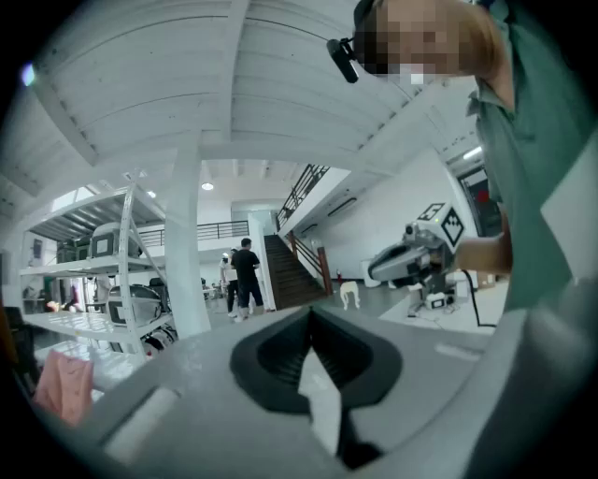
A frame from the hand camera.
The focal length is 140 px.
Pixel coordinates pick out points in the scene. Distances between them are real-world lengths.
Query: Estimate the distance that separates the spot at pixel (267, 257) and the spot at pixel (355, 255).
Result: about 2.77 m
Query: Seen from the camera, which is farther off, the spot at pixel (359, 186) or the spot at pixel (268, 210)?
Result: the spot at pixel (268, 210)
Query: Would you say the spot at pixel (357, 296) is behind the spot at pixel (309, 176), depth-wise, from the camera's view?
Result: nope
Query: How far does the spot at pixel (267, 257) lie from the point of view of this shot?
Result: about 3.32 m
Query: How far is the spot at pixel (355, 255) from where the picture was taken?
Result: about 4.42 m
